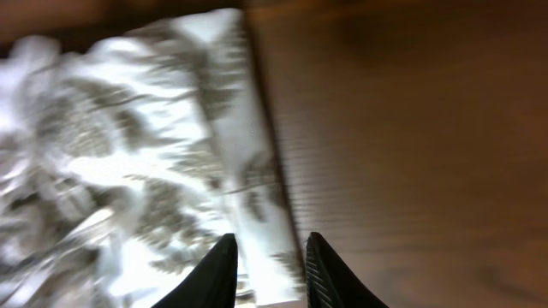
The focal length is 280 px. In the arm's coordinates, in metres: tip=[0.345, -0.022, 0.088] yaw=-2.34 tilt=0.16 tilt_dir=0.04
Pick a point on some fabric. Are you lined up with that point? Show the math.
Fabric: at (138, 174)
Where the gripper would land: (289, 158)
Error right in the image ≈ -0.092 m
Error up in the image ≈ -0.004 m
Image right, in the arm's axes = (cos(yaw), sin(yaw)) = (cos(-2.34), sin(-2.34)) = (-0.696, -0.718)
Image up, in the arm's axes = (-sin(yaw), cos(yaw)) = (0.718, -0.696)
Move = error right × image right + error up × image up = -0.092 × (-0.696, -0.718) + (-0.004) × (0.718, -0.696) = (0.061, 0.069) m
Target = tip + move = (0.345, -0.022) + (0.061, 0.069) = (0.406, 0.047) m
Length of the move = √(0.061² + 0.069²) = 0.092 m
Lined up (within 0.02 m)? 0.092 ≥ 0.02, so no
